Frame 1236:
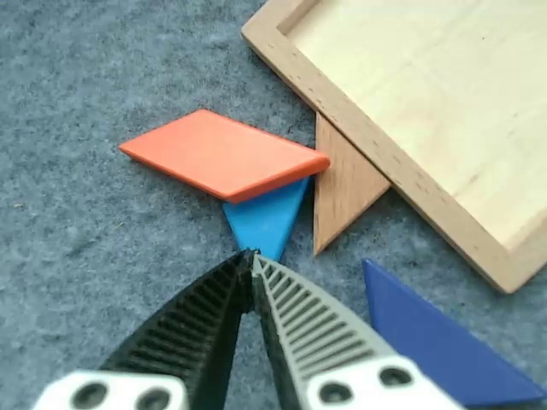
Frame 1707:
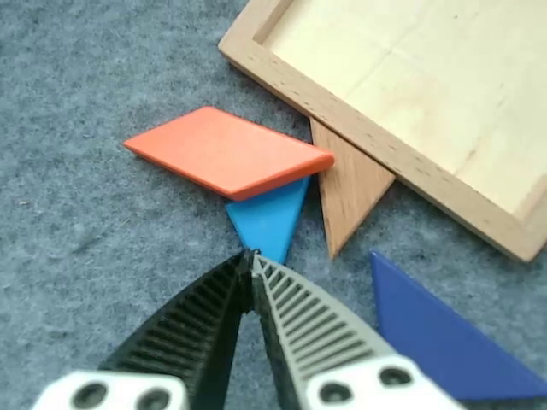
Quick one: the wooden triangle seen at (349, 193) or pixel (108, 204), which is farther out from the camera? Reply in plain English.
Pixel (108, 204) is more distant.
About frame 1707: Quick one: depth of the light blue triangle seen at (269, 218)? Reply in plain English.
I'd estimate 12.4 cm.
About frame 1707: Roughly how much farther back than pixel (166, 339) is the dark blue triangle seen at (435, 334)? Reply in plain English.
Roughly 2.6 cm farther from the camera.
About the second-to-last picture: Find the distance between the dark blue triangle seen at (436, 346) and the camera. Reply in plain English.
11.1 cm.
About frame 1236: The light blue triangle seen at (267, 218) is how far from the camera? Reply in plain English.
About 12.6 cm.
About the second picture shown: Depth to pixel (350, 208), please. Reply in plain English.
12.0 cm from the camera.
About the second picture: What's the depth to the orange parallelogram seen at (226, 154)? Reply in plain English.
Close to 12.2 cm.
